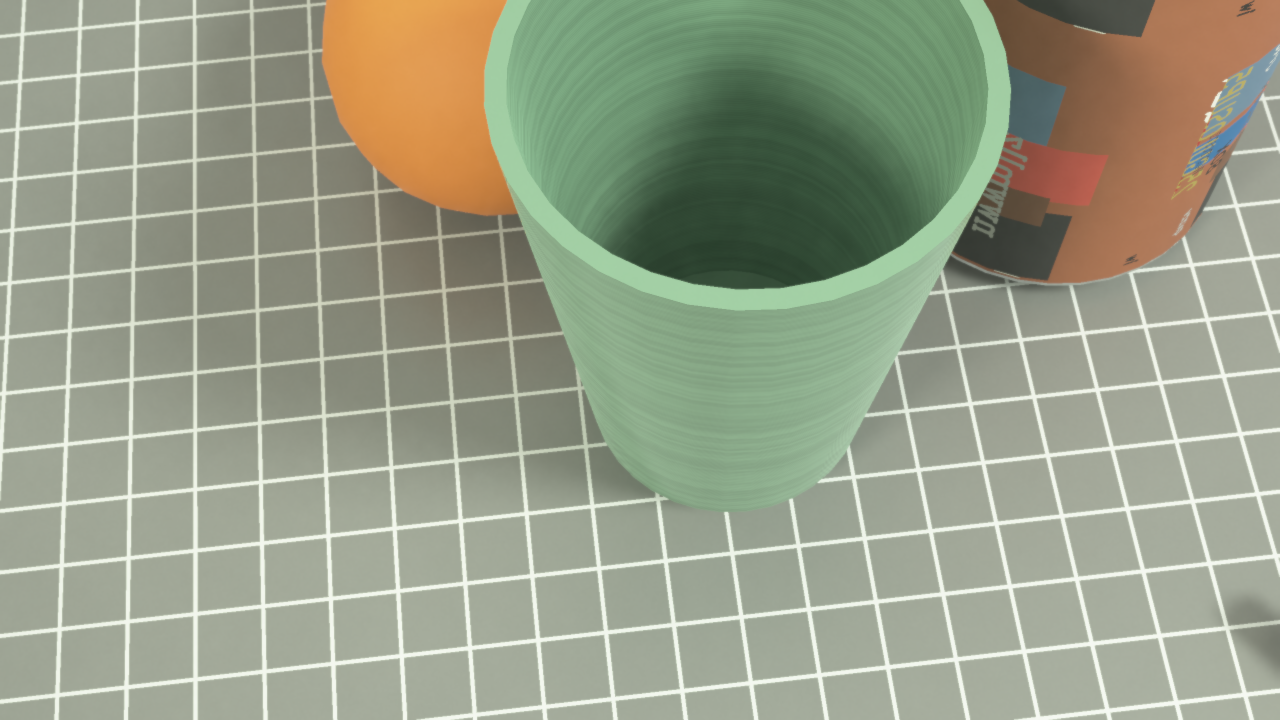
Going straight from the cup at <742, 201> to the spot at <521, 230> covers 5 cm.
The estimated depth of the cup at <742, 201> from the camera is 31 cm.
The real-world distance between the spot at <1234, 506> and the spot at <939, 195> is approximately 9 cm.
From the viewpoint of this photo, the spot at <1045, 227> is 31 cm away.
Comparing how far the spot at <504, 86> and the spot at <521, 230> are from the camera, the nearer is the spot at <504, 86>.
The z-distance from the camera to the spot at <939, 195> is 26 cm.
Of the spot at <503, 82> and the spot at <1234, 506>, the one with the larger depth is the spot at <1234, 506>.
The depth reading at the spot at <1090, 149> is 29 cm.
